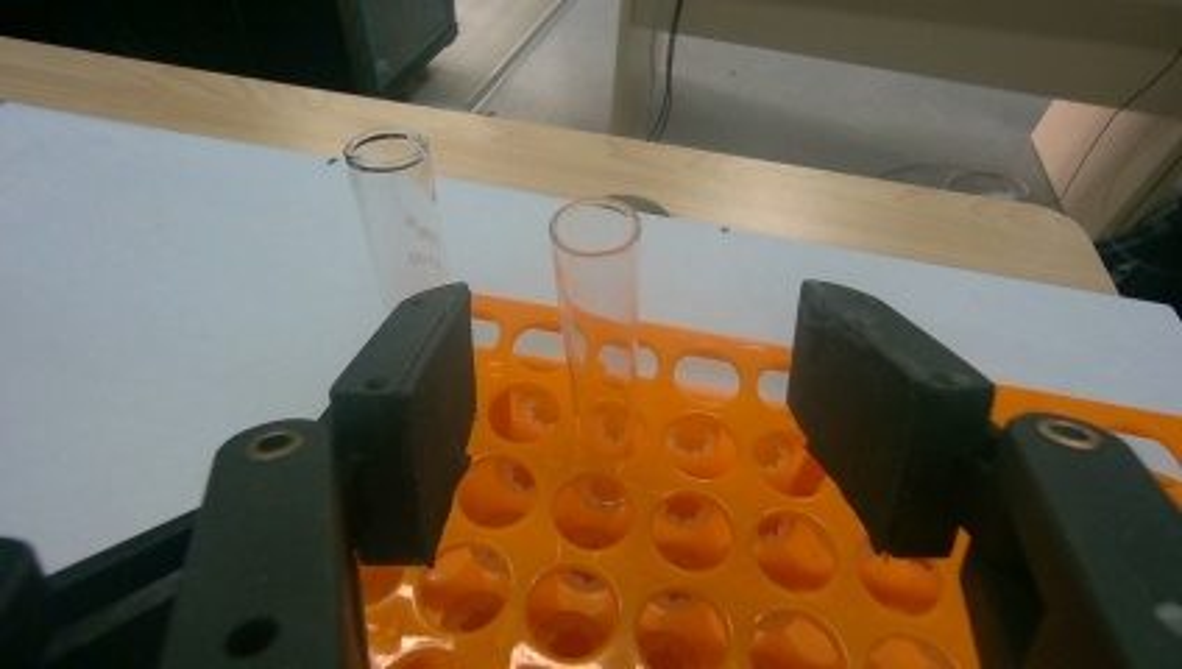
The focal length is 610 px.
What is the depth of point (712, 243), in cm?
28.0
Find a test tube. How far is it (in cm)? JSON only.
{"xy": [592, 224], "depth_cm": 10.1}
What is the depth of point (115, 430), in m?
0.199
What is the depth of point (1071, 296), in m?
0.267
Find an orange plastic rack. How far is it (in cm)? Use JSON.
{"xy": [678, 556], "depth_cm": 13.4}
